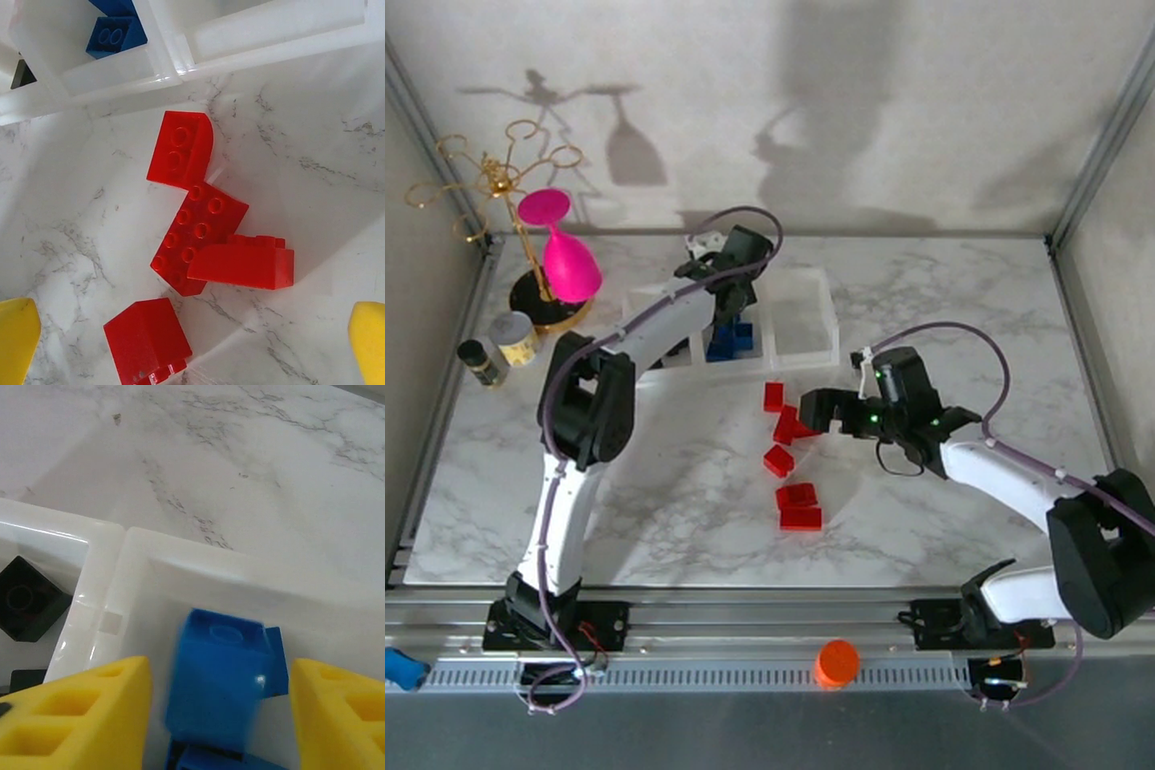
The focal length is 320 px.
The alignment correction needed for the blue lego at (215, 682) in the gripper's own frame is 0.2 cm to the left and 1.7 cm down.
